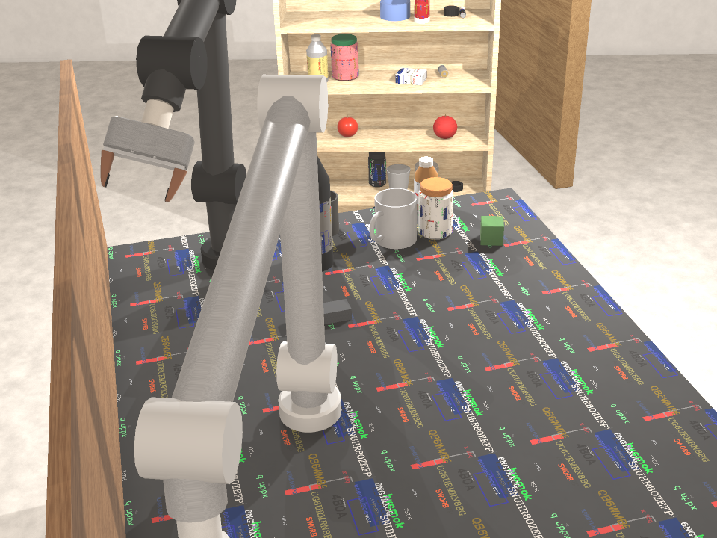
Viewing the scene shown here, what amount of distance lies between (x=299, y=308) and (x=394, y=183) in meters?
1.801

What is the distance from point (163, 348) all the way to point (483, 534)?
26.76 inches

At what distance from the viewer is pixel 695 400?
149.9cm

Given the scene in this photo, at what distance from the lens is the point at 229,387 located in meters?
0.909

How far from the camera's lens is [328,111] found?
3.157 metres

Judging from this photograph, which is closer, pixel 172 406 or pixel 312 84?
pixel 172 406

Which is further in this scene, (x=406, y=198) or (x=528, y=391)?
(x=406, y=198)

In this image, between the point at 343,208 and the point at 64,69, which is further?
the point at 343,208

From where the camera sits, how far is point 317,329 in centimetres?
139.5

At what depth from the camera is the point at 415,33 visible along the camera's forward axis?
3.007 metres

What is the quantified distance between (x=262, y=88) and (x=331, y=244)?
667mm

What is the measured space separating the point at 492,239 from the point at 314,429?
66.4cm

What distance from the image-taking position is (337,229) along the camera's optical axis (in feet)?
6.558

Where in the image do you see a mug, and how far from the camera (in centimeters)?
(394, 218), 190.0 centimeters

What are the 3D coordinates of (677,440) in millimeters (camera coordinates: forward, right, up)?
(1421, 483, -260)

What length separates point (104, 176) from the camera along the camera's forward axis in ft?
4.684

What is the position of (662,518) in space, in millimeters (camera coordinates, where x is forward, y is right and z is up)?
(1289, 418, -342)

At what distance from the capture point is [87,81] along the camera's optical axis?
15.845 ft
